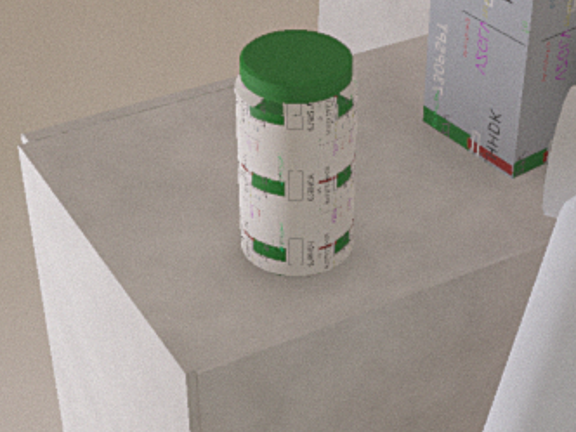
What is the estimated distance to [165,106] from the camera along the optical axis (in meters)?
1.012

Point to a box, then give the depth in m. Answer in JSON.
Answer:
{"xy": [505, 32], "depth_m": 0.879}

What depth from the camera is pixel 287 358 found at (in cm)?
79.9

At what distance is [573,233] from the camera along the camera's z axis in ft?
2.321

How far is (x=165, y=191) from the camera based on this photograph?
3.018ft

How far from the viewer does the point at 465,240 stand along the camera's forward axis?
87.2 cm

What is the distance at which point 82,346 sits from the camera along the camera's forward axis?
98.0cm

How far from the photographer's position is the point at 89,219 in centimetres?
89.3

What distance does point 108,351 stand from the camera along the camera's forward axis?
0.914 meters

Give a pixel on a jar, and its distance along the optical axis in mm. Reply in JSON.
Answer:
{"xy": [297, 151], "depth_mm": 778}
